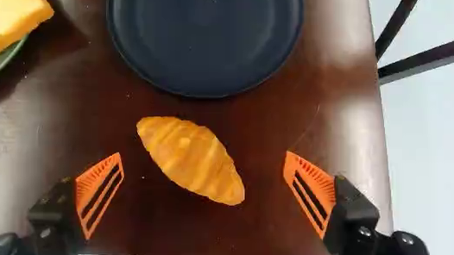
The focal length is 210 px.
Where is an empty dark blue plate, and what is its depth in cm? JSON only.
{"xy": [204, 9], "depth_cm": 29.0}
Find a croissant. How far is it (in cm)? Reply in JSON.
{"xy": [192, 159], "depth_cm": 21.2}
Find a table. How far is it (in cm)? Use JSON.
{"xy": [91, 125], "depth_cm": 26.3}
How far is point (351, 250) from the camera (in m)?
0.094
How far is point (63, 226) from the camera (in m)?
0.111
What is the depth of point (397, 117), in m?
0.923
